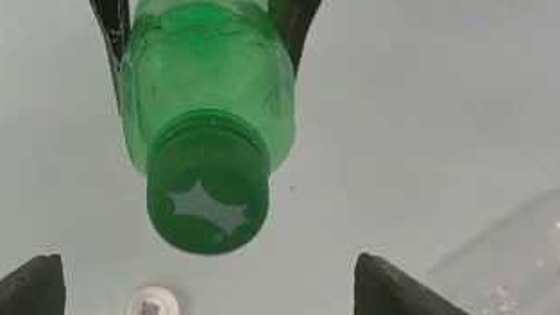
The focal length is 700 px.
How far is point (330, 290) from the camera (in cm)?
46.8
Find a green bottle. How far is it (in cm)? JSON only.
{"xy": [206, 68], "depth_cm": 19.6}
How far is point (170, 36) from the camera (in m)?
0.207
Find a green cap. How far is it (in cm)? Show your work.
Position in the image: (210, 172)
Opposite edges: (149, 183), (267, 188)
Size in the image = √((267 − 149)² + (188 − 183)²) = 118 px
Actual size ≈ 2.8 cm
Distance from the camera = focal length × actual size ÷ size in the image = 700 × 2.8 ÷ 118 = 16.6 cm
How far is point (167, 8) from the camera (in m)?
0.225
